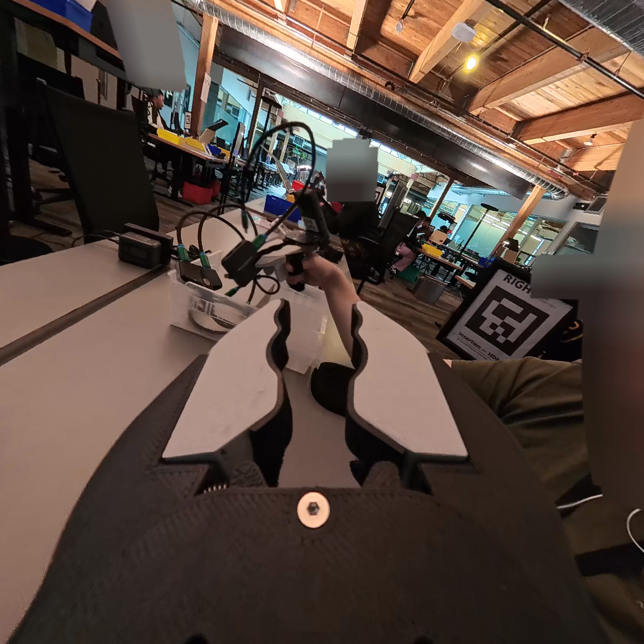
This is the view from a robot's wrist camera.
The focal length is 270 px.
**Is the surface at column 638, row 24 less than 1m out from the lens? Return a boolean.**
False

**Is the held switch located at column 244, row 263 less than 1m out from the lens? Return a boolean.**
True

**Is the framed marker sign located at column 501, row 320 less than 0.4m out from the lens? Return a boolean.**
False

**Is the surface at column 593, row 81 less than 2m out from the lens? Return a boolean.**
False

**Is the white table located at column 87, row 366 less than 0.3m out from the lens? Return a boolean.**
False

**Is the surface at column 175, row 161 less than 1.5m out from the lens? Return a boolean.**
False

